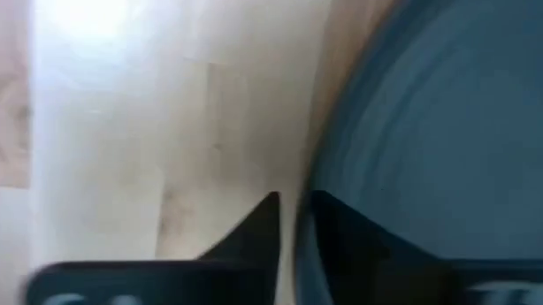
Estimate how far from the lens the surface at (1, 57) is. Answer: 9.8 cm
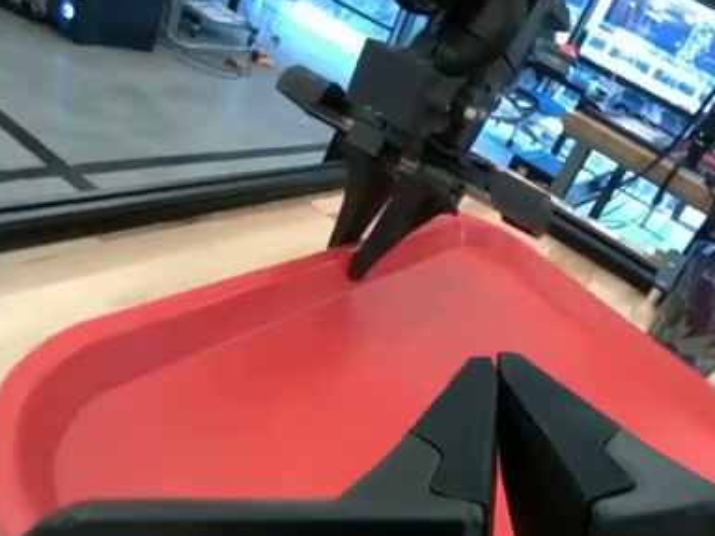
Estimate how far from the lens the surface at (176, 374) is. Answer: 30.7 cm
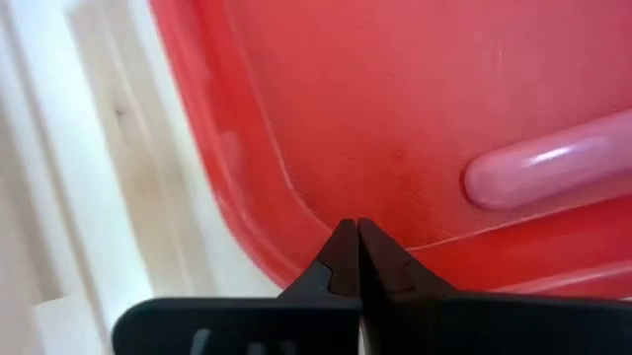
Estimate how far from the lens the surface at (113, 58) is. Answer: 14.7 cm
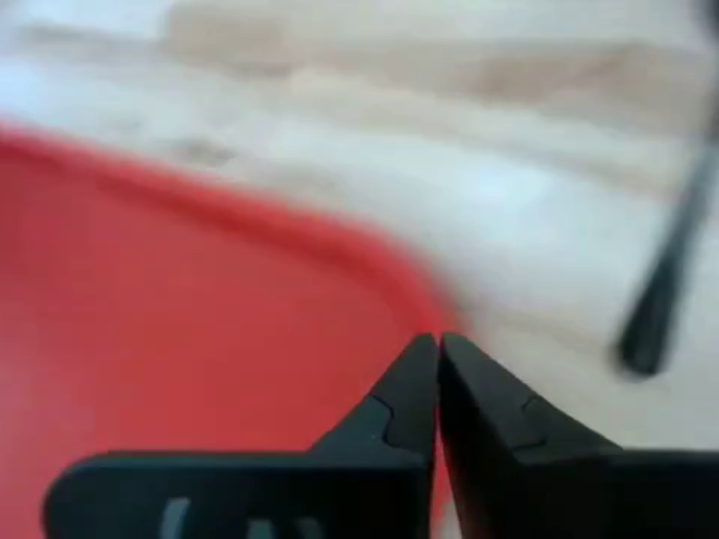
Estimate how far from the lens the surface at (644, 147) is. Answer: 16.5 cm
